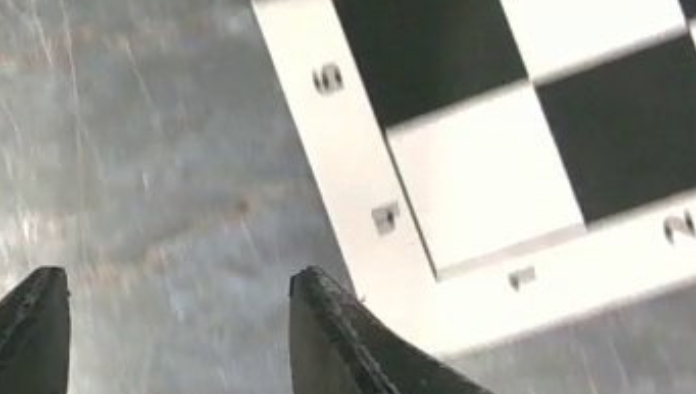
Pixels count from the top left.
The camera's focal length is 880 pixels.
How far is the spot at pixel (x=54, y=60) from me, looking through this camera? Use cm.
22.5 centimetres
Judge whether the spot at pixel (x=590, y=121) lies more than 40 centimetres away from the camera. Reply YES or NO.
NO
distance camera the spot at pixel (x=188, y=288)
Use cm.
22.8 centimetres
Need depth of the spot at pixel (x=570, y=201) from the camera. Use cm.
22.4 centimetres
